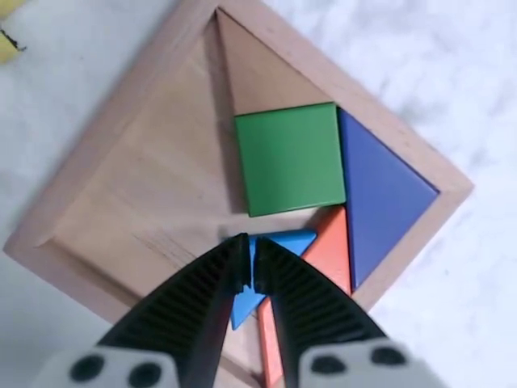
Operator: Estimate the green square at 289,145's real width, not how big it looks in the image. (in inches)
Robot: 1.3
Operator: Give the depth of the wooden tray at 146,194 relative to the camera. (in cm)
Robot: 13.1
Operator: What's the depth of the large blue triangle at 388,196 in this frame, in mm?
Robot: 129
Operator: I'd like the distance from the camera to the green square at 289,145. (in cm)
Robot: 12.3
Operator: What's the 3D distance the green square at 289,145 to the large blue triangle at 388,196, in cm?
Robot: 4.0
